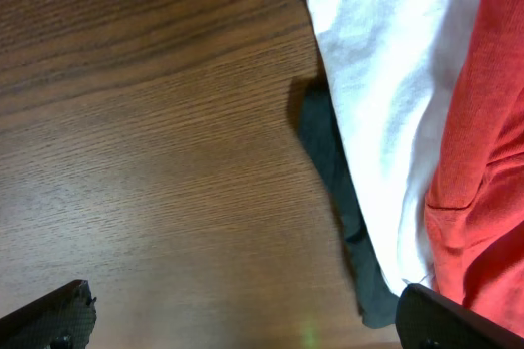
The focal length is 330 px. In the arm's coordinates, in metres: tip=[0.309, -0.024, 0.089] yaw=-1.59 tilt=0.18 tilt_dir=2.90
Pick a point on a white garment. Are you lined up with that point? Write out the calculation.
White garment: at (394, 41)
Where the gripper would land: (253, 139)
Error right in the image ≈ 0.061 m
Error up in the image ≈ 0.052 m
Image right, in the arm's axes = (cos(yaw), sin(yaw)) = (cos(-1.59), sin(-1.59)) = (-0.019, -1.000)
Image up, in the arm's axes = (-sin(yaw), cos(yaw)) = (1.000, -0.019)
Move = error right × image right + error up × image up = 0.061 × (-0.019, -1.000) + 0.052 × (1.000, -0.019) = (0.051, -0.062) m
New position = tip + move = (0.309, -0.024) + (0.051, -0.062) = (0.360, -0.086) m
Length of the move = √(0.051² + (-0.062)²) = 0.080 m
Lined up (within 0.02 m)? 0.080 ≥ 0.02, so no
